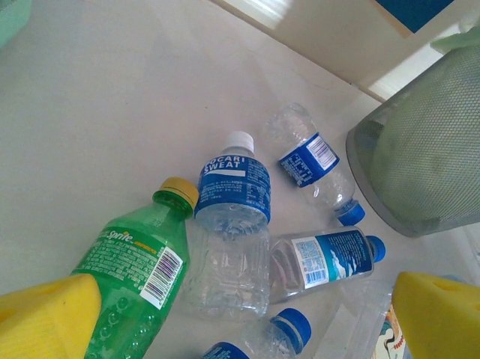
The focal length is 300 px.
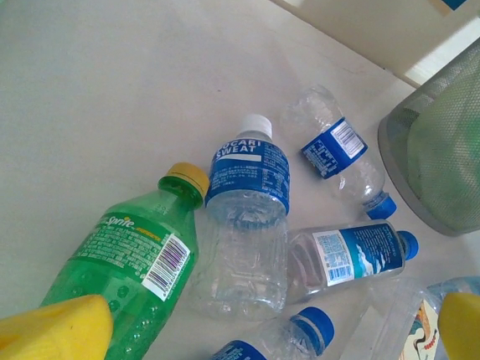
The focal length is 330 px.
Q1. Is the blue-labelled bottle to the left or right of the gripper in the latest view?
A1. right

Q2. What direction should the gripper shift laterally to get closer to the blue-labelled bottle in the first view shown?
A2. right

